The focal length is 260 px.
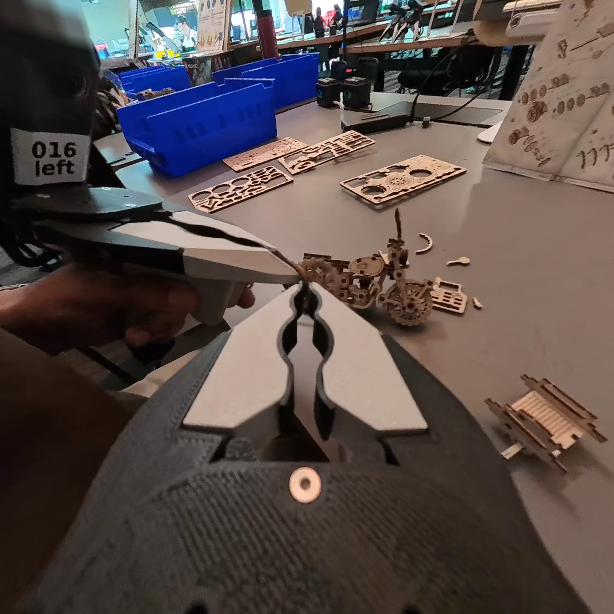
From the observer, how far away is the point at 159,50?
3.914m

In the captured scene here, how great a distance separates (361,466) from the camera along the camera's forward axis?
0.174ft

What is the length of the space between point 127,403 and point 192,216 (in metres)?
0.140

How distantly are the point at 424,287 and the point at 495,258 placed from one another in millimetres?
114

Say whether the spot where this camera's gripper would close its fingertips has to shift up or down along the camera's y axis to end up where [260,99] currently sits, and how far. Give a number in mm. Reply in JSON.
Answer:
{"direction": "up", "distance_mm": 420}

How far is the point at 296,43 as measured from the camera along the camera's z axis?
215.3 centimetres

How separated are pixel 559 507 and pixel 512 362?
8.4cm

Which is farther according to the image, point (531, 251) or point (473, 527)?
point (531, 251)

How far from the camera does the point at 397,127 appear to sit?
0.548m

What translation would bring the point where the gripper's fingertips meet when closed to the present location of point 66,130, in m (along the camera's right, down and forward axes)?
(-0.136, -0.085, -0.007)

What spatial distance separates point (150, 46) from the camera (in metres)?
4.211

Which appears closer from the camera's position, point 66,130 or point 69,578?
point 69,578

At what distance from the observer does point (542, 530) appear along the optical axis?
0.413 ft

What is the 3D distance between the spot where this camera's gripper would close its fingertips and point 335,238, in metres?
0.178

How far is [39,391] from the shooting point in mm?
141

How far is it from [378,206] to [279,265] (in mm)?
258

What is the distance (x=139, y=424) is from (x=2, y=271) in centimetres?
276.6

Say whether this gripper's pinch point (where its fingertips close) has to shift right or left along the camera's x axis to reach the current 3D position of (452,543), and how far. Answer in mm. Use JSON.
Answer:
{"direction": "right", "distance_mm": 24}

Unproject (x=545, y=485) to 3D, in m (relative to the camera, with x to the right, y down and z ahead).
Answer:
(0.127, 0.095, 0.137)

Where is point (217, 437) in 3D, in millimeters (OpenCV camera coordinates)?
(-22, 31, 62)

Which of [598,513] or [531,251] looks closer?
[598,513]

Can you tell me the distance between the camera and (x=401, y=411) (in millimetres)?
68

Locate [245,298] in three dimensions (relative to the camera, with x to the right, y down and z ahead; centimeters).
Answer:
(-4.5, -0.6, 18.7)

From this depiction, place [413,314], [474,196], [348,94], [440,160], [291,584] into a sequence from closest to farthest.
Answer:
[291,584], [413,314], [474,196], [440,160], [348,94]

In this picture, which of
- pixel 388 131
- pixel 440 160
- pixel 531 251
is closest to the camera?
pixel 531 251

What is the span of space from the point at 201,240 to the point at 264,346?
86mm

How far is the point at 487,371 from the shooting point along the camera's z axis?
7.13 inches
